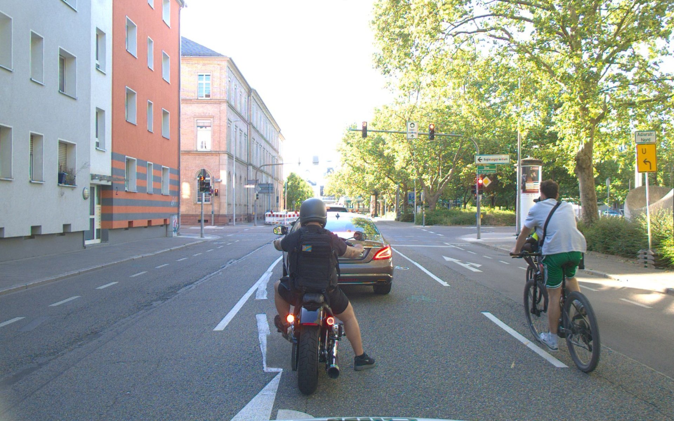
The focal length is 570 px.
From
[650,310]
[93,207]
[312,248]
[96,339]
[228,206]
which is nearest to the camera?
[312,248]

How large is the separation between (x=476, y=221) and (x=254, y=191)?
25.2 m

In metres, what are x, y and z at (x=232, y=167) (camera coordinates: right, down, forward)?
(-9.94, -3.40, 51.16)

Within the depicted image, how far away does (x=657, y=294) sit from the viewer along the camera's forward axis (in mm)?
10966

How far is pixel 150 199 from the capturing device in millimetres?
26348

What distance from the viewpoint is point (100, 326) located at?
25.2 feet

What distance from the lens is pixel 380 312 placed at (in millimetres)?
8523

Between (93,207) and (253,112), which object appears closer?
(93,207)

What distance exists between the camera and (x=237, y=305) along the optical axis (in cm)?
912

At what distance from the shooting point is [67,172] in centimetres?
1836

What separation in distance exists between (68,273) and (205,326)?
7511 millimetres

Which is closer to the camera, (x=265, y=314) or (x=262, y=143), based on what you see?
(x=265, y=314)

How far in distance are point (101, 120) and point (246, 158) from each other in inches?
1520

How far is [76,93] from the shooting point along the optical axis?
18.7 m

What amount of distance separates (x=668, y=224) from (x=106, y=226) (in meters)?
19.1

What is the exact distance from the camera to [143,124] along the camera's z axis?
25.3 meters

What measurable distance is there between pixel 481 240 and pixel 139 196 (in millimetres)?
16501

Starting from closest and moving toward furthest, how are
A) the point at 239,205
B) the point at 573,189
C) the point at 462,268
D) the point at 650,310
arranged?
the point at 573,189
the point at 650,310
the point at 462,268
the point at 239,205

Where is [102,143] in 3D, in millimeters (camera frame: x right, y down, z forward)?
(-9002, -2281, 21267)

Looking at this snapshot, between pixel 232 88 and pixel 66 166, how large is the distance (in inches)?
1328

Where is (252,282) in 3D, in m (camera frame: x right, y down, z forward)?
(-1.91, 1.52, 12.00)

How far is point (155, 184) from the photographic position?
27.0m

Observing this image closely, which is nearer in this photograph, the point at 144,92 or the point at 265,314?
the point at 265,314
